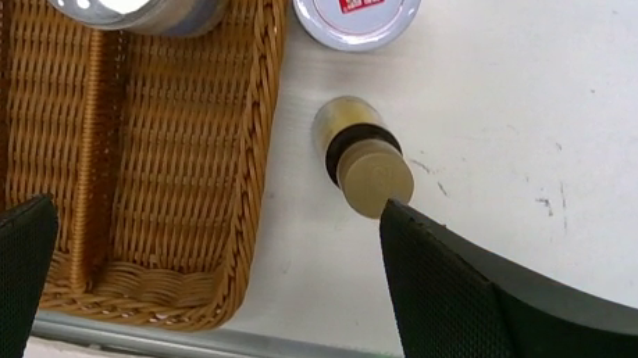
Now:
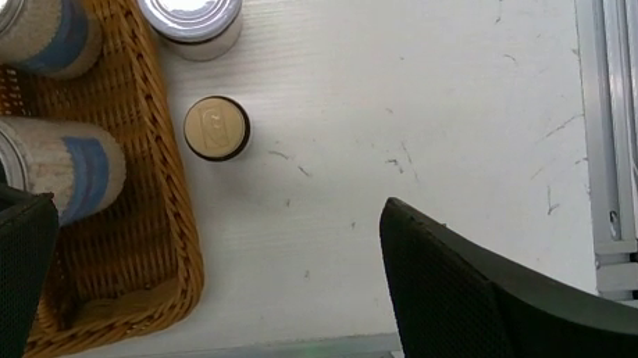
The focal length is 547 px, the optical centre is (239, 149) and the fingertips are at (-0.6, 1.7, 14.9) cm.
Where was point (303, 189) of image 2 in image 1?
[436, 207]
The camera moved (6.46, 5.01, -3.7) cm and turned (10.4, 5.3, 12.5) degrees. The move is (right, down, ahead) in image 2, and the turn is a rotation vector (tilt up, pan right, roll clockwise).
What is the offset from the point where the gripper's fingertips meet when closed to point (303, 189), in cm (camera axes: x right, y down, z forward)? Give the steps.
Match in image 1: (436, 207)
Lens distortion: small
Without the rotation = (436, 207) rotated by (-10.4, -5.3, -12.5) degrees = (404, 267)
Disparity in x = 404 - 303 = 101 px
Pixels from centre = 404 - 239 = 165 px
Depth = (focal length * move right - pixels from centre * move ahead) / disparity = (547 * 6.46 - 165 * (-3.7)) / 101 = (3533.62 - (-610.5)) / 101 = 4144.12 / 101 = 41.0 cm
Right of the camera = (x - centre x) * depth / focal length = (303 - 239) * 41.0 / 547 = 4.8 cm
Down from the camera = (y - centre y) * depth / focal length = (189 - 149) * 41.0 / 547 = 3.0 cm
Offset = (right, down, depth) - fingertips = (4.8, 3.0, 41.0) - (-0.6, 1.7, 14.9) = (5.4, 1.3, 26.1) cm
Is that point where the fingertips would close? no
